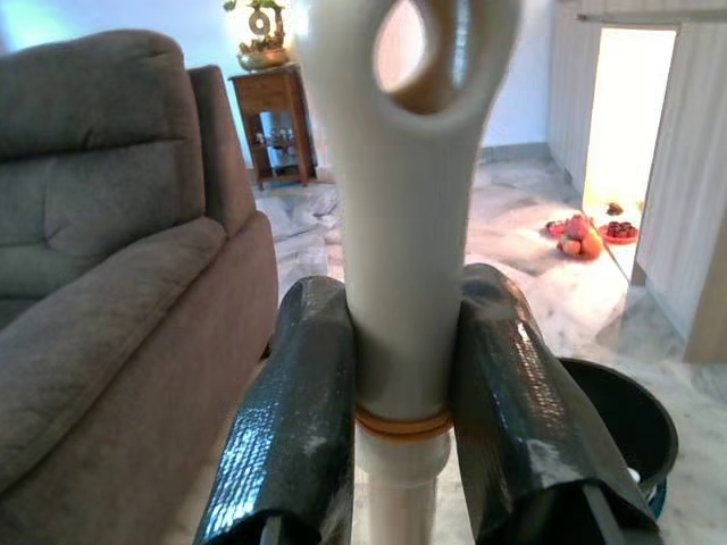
<question>Roughly how far is pixel [666, 131] from pixel [77, 412] in the actual scene? Tell me briefly.</question>
<answer>Roughly 151.0cm in a straight line.</answer>
<question>Is it pixel [225, 184] or pixel [387, 403] that's closer to the camera? Answer in a sentence.</question>
<answer>Pixel [387, 403] is closer.</answer>
<question>From where this photo was taken, how far away is pixel [575, 245]? Tell me briefly.</question>
<answer>Roughly 169.2cm from the viewpoint.</answer>
<question>In this picture, how far from the camera is pixel [571, 328]? Answer in a sentence.</question>
<answer>Pixel [571, 328] sits about 137.3cm away.</answer>
<question>How far back from the lens is pixel [77, 412]? Tell me briefly.</question>
<answer>About 62.7cm.</answer>
<question>how far is it pixel [225, 184] to pixel [571, 328]
Answer in a sentence.</question>
<answer>That's roughly 105.0cm.</answer>
